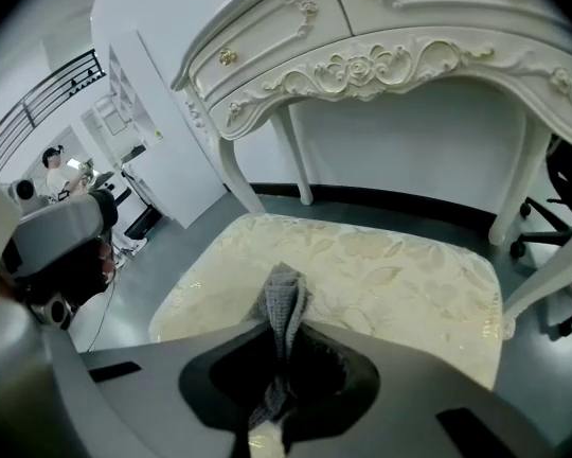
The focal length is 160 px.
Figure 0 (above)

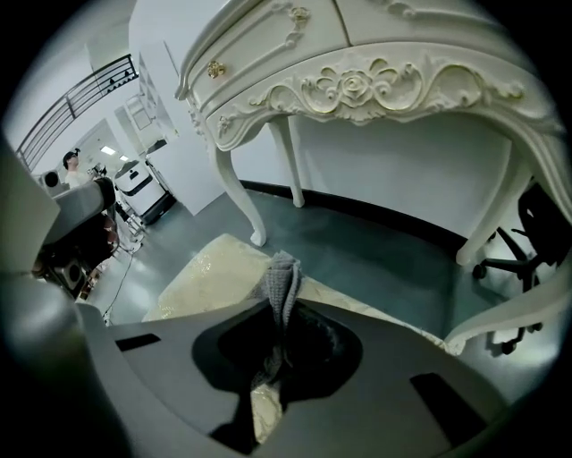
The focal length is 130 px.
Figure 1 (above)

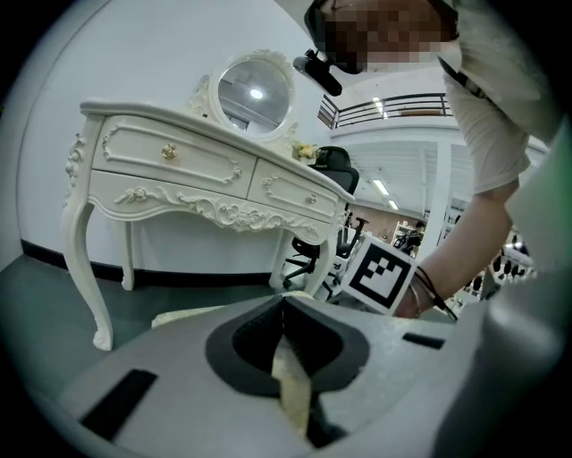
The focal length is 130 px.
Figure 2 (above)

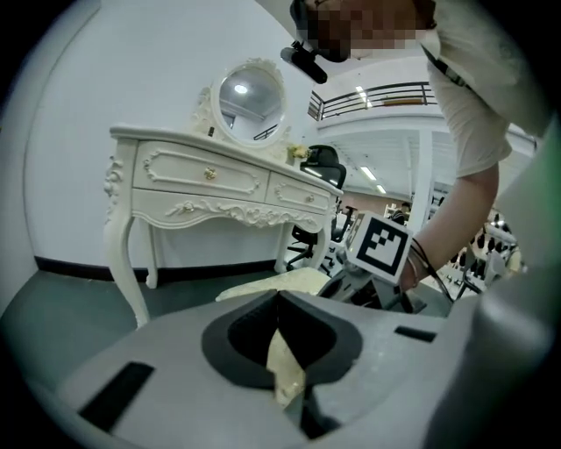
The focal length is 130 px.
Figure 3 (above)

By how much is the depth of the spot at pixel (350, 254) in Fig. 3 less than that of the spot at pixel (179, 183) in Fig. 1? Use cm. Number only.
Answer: 97.8
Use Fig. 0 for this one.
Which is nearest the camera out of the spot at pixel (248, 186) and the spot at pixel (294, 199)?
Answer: spot at pixel (248, 186)
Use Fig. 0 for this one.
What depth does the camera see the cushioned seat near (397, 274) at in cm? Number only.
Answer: 9.9
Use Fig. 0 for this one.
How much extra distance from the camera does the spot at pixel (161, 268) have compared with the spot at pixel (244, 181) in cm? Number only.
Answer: 57.4
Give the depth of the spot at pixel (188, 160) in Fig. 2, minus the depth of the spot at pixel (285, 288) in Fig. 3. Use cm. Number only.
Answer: -8.1
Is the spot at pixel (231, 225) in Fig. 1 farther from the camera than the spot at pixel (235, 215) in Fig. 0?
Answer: no
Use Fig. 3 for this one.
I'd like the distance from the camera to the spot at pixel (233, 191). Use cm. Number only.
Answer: 38.3
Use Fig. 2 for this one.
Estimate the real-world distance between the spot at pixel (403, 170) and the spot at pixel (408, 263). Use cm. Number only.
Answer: 436.7
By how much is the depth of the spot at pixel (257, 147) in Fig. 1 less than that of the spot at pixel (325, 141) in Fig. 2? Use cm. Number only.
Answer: 211.1
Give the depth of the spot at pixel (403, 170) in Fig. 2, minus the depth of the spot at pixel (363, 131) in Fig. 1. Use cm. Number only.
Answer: 237.7
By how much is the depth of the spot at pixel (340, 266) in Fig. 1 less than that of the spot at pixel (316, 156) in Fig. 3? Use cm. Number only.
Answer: 41.9
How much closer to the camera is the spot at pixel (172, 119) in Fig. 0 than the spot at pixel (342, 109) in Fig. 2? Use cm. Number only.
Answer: 171.3
